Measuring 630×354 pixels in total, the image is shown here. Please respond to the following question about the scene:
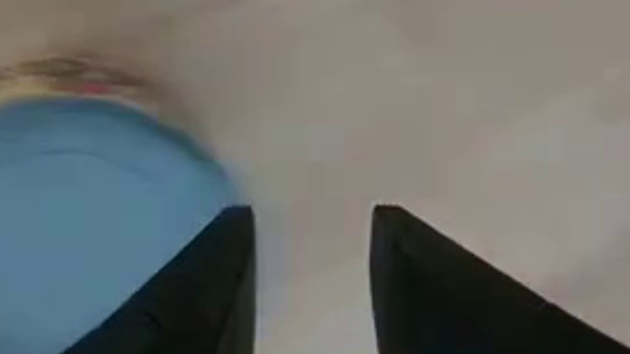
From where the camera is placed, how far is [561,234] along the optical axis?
193 millimetres

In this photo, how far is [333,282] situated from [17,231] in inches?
2.97

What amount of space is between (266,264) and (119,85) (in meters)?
0.054

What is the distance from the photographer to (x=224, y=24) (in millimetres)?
145

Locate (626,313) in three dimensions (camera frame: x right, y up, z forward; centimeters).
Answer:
(8.1, -3.5, 21.0)

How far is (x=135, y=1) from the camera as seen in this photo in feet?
0.453

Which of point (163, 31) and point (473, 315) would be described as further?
point (163, 31)

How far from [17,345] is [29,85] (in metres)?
0.048

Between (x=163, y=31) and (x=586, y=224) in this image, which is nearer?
(x=163, y=31)

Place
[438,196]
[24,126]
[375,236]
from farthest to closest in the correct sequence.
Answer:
[438,196] > [24,126] > [375,236]

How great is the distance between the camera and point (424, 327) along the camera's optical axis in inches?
3.35

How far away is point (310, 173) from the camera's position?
0.540 ft

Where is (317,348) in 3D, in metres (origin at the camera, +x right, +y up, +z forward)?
(0.000, -0.040, 0.185)

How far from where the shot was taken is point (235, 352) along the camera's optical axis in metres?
0.077

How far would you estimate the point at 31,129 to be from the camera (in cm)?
12.7

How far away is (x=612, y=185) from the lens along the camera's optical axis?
0.626 feet

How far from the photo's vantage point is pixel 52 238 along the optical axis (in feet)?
0.436

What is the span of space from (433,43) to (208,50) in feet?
0.158

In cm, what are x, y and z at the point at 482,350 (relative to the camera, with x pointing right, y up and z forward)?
(1.5, -1.5, 7.1)

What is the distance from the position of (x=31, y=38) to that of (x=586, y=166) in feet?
0.426

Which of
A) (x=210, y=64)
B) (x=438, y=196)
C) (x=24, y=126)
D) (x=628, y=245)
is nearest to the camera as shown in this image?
(x=24, y=126)

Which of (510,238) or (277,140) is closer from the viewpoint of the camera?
(277,140)

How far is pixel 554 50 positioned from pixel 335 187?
57 mm
